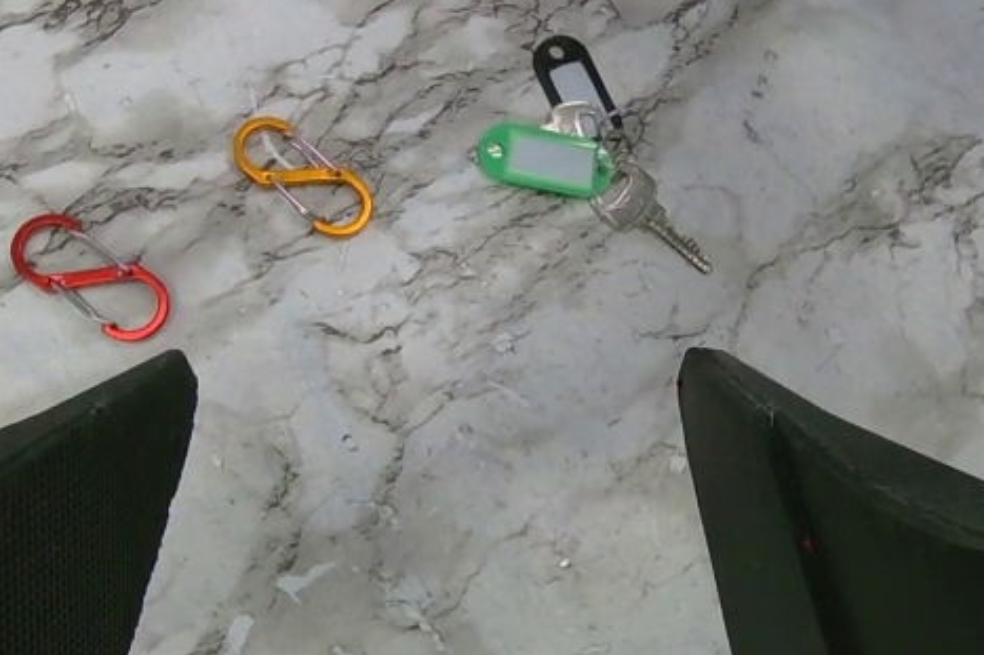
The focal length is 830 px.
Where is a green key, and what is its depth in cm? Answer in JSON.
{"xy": [538, 159], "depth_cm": 29.2}
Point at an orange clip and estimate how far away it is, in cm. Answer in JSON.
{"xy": [323, 171], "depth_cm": 27.2}
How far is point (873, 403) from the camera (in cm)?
30.9
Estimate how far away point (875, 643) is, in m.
0.080
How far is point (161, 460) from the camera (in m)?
0.131
